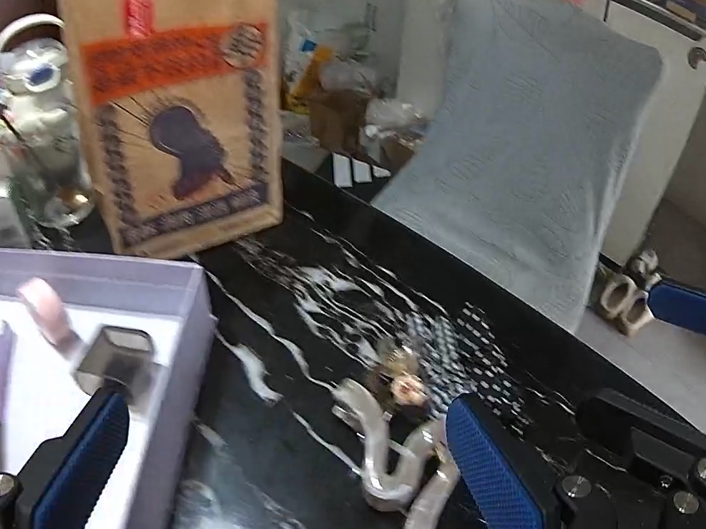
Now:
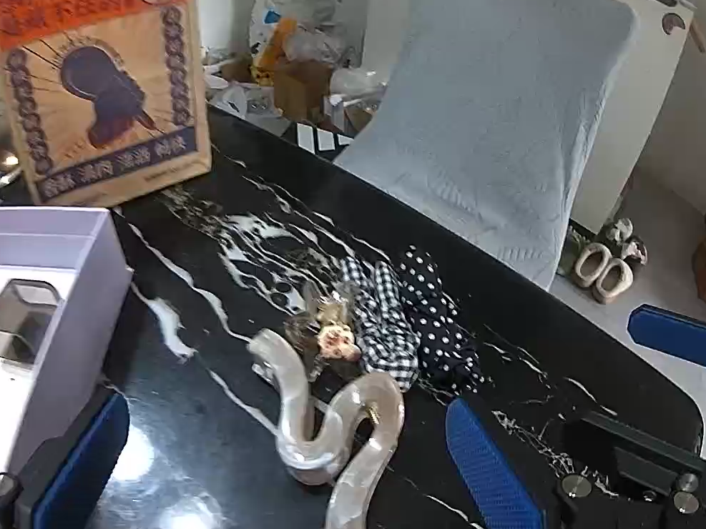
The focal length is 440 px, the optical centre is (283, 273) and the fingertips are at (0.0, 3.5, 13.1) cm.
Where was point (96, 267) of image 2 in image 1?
[193, 319]
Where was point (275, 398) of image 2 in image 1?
[355, 439]
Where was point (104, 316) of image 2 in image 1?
[195, 362]
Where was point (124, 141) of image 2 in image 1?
[204, 194]
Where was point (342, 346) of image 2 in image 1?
[413, 395]
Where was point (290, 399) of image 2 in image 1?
[375, 442]
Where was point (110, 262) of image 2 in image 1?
[201, 313]
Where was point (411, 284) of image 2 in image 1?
[467, 337]
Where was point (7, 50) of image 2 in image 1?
[98, 105]
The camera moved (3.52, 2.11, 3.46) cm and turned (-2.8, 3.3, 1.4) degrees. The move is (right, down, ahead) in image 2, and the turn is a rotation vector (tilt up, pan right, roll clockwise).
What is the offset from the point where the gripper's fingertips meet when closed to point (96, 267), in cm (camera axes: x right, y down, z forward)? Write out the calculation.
Match in image 1: (193, 319)
Lens distortion: too large to triangulate
Depth by eye ≈ 23.8 cm
Right of the camera ≈ -10.8 cm
Down from the camera ≈ -0.4 cm
Offset = (right, down, depth) - fingertips = (-10.8, -0.4, 23.8) - (0.0, 3.5, 13.1) = (-10.8, -3.9, 10.7) cm
Would closing now pinch that exact spot? no
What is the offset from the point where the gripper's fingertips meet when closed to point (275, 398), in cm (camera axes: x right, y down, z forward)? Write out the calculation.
Match in image 1: (355, 439)
Lens distortion: too large to triangulate
Depth by eye ≈ 23.4 cm
Right of the camera ≈ -0.4 cm
Down from the camera ≈ 6.9 cm
Offset = (right, down, depth) - fingertips = (-0.4, 6.9, 23.4) - (0.0, 3.5, 13.1) = (-0.4, 3.4, 10.3) cm
Would closing now pinch that exact spot? no
